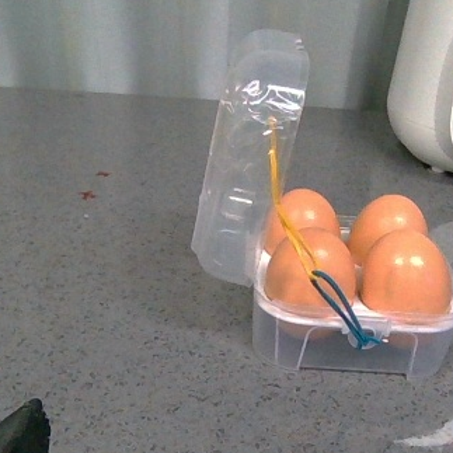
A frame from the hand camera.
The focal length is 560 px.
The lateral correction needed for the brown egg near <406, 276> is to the right.
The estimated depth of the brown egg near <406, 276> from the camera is 24.9 centimeters.
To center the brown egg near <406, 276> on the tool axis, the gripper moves 7.1 centimeters to the right and 4.5 centimeters down.
